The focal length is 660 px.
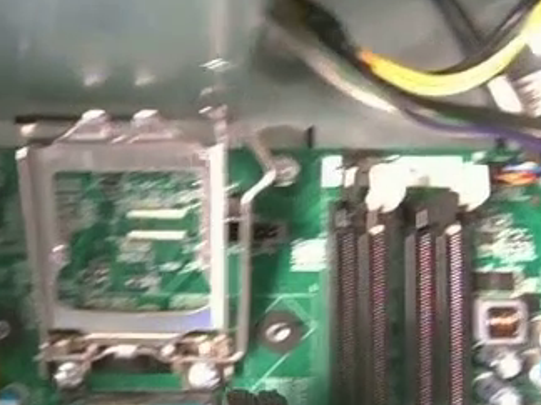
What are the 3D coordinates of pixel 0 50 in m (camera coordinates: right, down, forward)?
(-0.041, -0.023, 0.097)

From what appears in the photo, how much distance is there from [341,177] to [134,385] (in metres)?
0.078

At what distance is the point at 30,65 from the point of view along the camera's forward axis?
10.8 centimetres

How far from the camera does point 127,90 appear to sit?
0.435 feet

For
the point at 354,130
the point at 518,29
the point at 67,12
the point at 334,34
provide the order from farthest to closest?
the point at 354,130, the point at 334,34, the point at 518,29, the point at 67,12

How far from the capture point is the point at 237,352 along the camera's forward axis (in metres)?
0.176

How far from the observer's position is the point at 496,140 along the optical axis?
182mm

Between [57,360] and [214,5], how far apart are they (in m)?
0.126

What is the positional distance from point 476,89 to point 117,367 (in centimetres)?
12.7

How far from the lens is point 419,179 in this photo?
166 mm

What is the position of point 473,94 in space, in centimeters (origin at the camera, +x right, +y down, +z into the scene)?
(5.8, -3.1, 19.2)

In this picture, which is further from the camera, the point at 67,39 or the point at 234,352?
the point at 234,352

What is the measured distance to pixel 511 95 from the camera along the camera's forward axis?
0.613 ft

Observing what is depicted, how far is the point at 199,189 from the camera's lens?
0.583 feet

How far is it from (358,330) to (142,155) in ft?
0.241

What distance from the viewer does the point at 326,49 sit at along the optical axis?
16.3 centimetres

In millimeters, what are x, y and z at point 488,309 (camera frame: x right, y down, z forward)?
(57, 28, 180)

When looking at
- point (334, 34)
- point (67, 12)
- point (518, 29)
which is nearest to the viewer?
point (67, 12)

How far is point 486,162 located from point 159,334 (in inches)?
3.85

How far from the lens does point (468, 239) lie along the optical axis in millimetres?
182

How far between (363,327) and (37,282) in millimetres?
84

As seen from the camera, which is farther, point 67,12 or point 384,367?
point 384,367

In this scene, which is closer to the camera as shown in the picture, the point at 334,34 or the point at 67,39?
the point at 67,39
